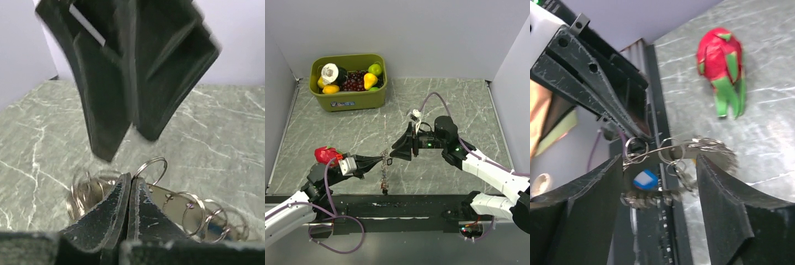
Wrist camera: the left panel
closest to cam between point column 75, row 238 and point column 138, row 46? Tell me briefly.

Point column 75, row 238.

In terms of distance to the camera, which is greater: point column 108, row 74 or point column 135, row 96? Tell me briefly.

Point column 108, row 74, it's more distant.

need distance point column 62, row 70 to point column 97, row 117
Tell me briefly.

It's about 84.4 cm.

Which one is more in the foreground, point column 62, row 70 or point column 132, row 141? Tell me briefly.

Point column 132, row 141.

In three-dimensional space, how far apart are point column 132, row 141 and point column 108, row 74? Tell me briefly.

About 39.4 cm apart.

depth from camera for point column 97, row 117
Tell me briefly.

Roughly 19.6 cm from the viewpoint.

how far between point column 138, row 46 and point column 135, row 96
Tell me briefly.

Estimated: 2.7 cm.

